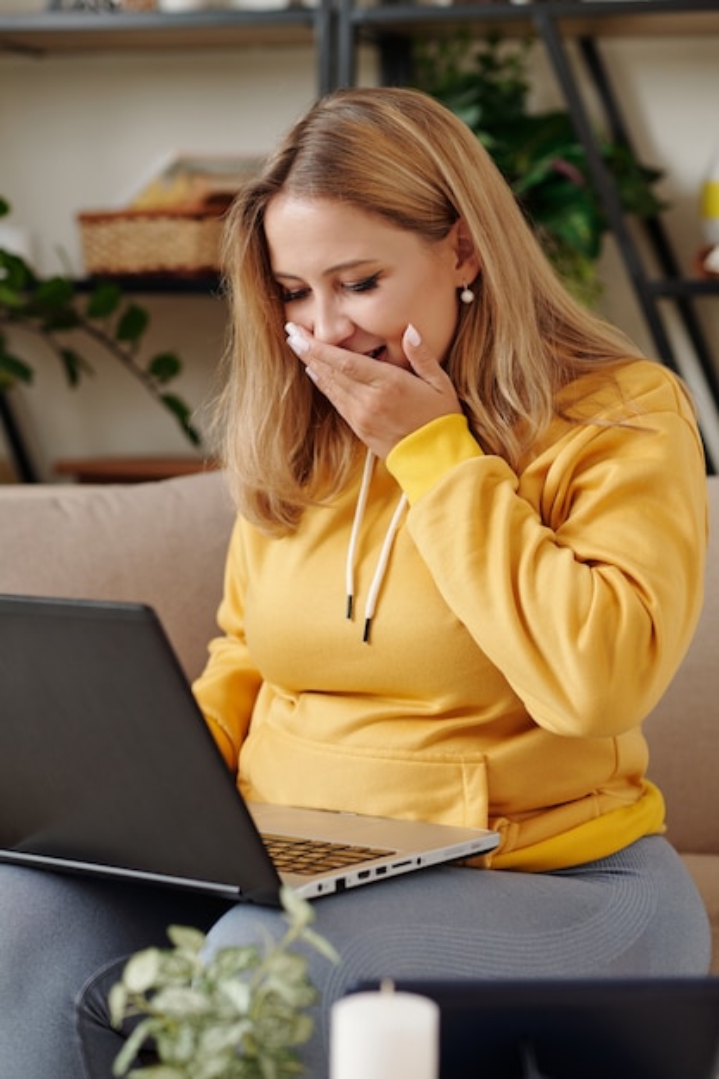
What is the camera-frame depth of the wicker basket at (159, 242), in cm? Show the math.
Edge pixels: (80, 241), (222, 241)
Actual size across the view ≈ 25.7 cm
Apparent size = 222 − 80 = 142 px
Focal length ≈ 1630 px
Distance from the camera = focal length × actual size / apparent size = 1630 × 25.7 / 142 = 295.0 cm
